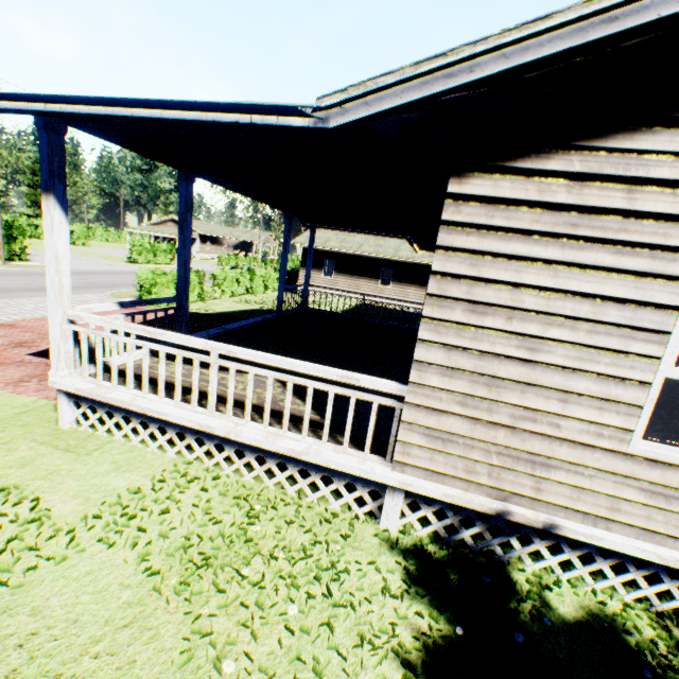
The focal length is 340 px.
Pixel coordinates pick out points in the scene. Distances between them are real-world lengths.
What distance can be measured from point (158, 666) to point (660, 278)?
4981 millimetres

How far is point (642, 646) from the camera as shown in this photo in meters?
3.09

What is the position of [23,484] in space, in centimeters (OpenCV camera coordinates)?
(-365, 167, 392)

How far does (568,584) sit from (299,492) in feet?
10.3

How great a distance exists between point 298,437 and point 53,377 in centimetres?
379

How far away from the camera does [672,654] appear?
306 centimetres

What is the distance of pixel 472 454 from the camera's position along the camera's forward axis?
3.59m

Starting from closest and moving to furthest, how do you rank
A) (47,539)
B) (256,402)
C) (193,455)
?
(47,539) → (193,455) → (256,402)

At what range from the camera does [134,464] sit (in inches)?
178

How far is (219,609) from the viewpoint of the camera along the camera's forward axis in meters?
2.90

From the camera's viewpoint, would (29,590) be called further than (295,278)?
No

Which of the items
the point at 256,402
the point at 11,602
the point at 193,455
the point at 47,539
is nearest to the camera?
the point at 11,602

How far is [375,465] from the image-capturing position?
12.9 feet

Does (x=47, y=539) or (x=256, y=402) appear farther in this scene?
(x=256, y=402)

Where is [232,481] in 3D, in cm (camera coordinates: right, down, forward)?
(-141, 187, 448)

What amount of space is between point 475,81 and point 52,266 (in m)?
5.38

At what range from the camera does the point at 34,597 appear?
2.78m

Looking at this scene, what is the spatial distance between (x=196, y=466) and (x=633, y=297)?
208 inches

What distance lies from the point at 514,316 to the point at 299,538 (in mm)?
3234

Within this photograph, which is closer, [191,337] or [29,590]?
[29,590]

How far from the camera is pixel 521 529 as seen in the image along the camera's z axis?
369cm

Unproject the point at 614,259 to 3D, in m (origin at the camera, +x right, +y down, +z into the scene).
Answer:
(2.38, -0.69, 2.94)

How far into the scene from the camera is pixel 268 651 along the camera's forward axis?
2625 mm
